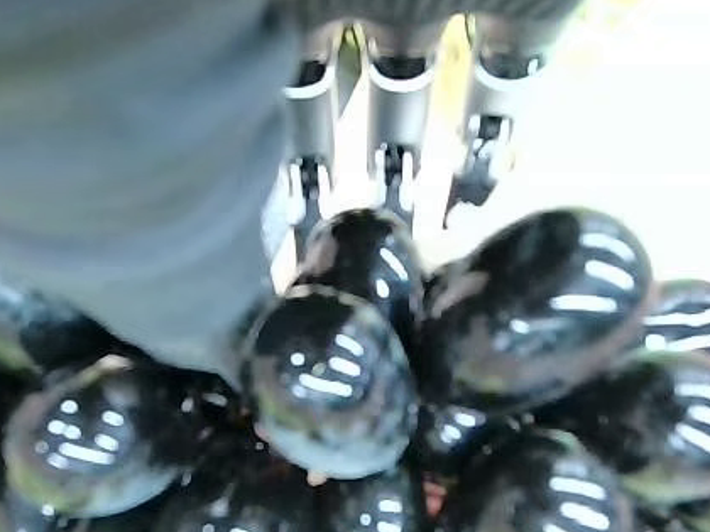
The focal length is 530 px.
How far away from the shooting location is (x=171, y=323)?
0.055 metres

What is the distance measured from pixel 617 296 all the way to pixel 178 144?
0.046 meters

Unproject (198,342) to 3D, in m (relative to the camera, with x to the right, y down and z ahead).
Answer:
(-0.018, 0.009, 0.058)

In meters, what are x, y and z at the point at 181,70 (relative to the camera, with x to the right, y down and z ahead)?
(-0.013, -0.014, 0.040)

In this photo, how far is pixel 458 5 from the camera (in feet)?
0.197

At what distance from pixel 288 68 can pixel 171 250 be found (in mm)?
20

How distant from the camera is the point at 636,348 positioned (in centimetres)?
6.7

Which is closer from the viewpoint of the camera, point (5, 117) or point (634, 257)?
point (5, 117)

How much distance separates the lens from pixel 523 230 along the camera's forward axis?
0.207ft

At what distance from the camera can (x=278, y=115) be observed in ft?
0.196

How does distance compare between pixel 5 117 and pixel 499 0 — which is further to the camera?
pixel 499 0

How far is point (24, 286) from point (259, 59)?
0.036 metres

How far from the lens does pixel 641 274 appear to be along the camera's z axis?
59mm

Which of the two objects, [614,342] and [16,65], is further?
[614,342]

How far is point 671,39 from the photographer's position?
16.0 centimetres

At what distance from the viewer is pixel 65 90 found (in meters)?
0.037

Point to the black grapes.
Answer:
[357,448]

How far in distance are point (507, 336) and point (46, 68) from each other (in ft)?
0.157
